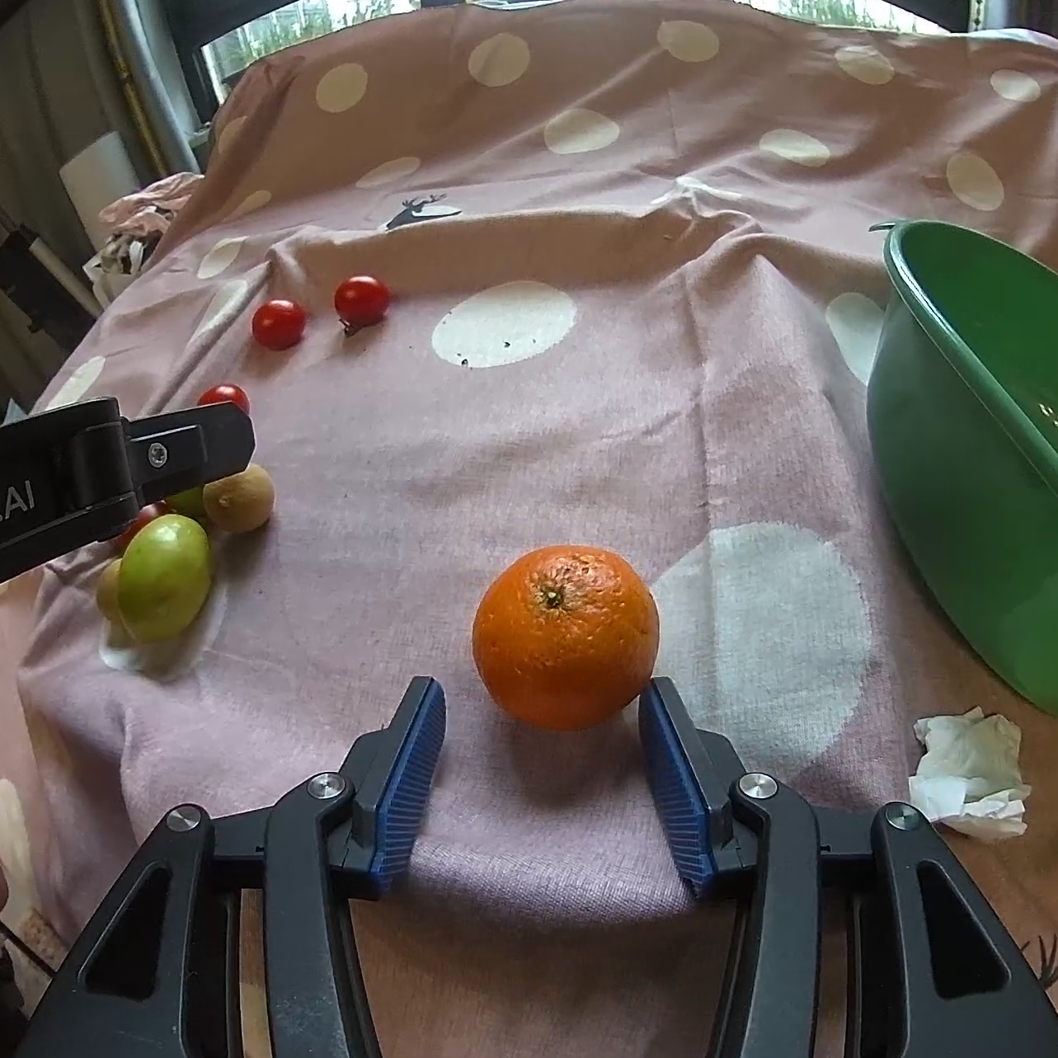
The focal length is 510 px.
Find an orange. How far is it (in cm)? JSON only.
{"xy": [566, 636], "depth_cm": 9.9}
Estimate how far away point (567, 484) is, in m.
0.16
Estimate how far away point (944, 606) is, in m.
0.12
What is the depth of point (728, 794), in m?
0.08
